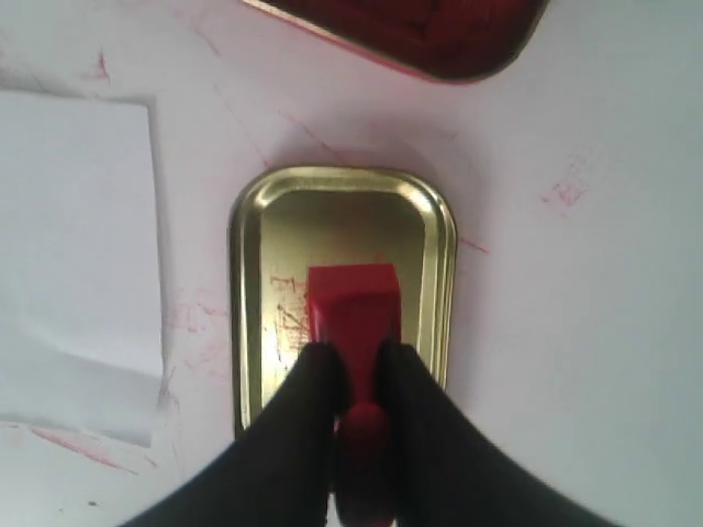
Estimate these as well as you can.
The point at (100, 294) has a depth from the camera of twenty-two centimetres.
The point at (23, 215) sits twenty-one centimetres from the camera.
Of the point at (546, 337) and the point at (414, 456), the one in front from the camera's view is the point at (414, 456).
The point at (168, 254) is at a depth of twenty-one centimetres.
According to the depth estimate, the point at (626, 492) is twenty-four centimetres from the camera.
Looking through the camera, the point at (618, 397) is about twenty-three centimetres away.
